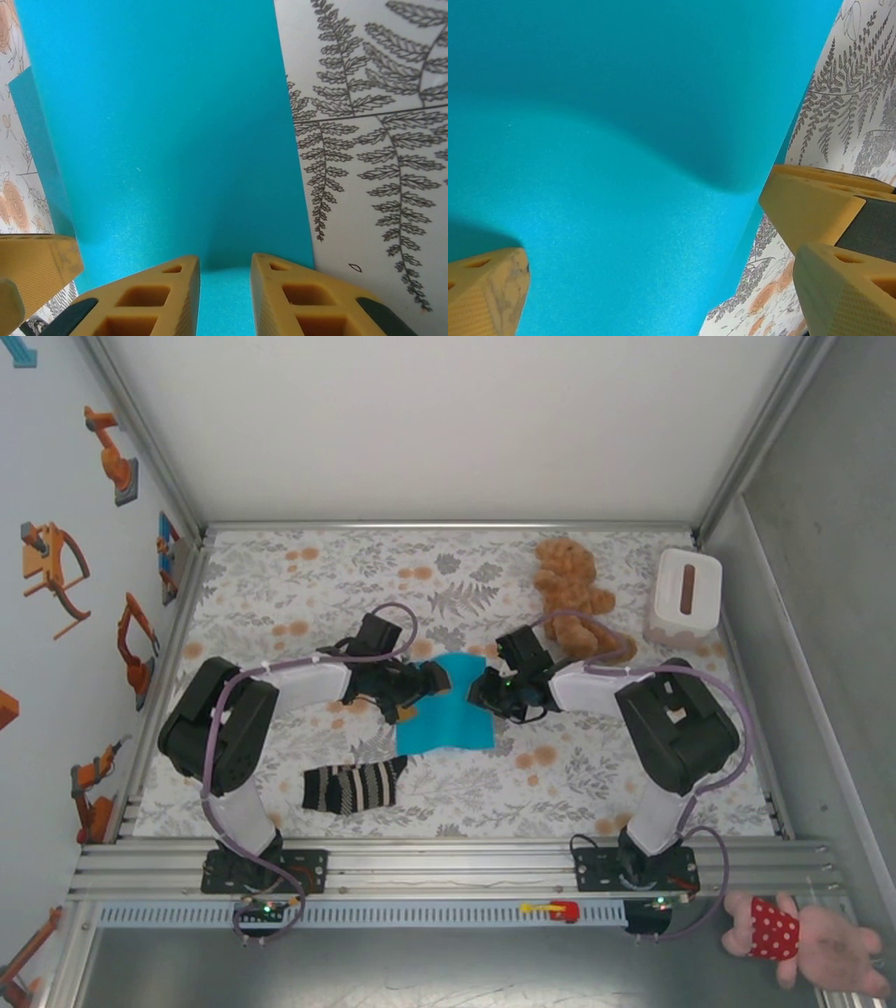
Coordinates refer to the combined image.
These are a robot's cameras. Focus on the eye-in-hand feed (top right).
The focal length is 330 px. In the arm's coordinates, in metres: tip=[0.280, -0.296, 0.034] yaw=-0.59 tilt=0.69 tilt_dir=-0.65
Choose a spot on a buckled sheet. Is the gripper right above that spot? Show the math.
Buckled sheet: at (599, 107)
Spot straight below the gripper: (614, 218)
Error right in the image: about 0.000 m
Error up in the image: about 0.040 m
Image right, in the arm's axes = (cos(yaw), sin(yaw)) = (cos(-0.59), sin(-0.59)) = (0.831, -0.556)
Image up, in the arm's axes = (-sin(yaw), cos(yaw)) = (0.556, 0.831)
Move = error right * image right + error up * image up = 0.000 * (0.831, -0.556) + 0.040 * (0.556, 0.831) = (0.022, 0.033) m
New position = tip + move = (0.280, -0.296) + (0.022, 0.033) = (0.302, -0.263) m
Length of the move = sqrt(0.022^2 + 0.033^2) = 0.040 m
Lined up (within 0.02 m)? 0.040 >= 0.02, so no
